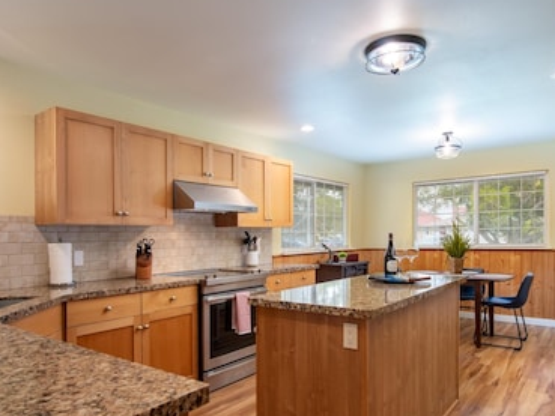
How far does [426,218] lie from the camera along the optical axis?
640 cm

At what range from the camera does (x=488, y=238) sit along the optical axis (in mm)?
5820

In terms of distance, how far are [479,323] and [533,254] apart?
1.74m

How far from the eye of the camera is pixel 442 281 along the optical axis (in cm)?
264

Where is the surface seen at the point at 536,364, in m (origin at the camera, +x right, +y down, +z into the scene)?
(2.43, 1.47, 3.69)

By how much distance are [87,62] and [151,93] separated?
65 cm

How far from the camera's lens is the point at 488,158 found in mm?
5828

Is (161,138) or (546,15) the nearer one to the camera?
(546,15)

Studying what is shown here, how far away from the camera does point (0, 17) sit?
2403 millimetres

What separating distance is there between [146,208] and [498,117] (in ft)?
11.7

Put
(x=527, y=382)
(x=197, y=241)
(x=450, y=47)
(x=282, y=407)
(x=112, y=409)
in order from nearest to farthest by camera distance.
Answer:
(x=112, y=409), (x=282, y=407), (x=450, y=47), (x=527, y=382), (x=197, y=241)

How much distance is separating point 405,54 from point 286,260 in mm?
3075

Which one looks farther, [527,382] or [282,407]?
[527,382]

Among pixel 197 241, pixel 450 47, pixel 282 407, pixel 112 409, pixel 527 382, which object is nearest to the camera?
pixel 112 409

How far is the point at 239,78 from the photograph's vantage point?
10.7 ft

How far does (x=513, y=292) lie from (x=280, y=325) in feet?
15.3

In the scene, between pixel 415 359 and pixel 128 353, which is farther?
pixel 128 353

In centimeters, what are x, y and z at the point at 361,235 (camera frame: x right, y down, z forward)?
(141, 47, 686)

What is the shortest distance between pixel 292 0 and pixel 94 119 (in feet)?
5.54

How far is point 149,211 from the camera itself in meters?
3.37

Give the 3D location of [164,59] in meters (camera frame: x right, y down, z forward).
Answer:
(-0.75, -0.98, 2.92)

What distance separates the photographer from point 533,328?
16.7 ft

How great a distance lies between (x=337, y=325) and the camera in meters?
1.89
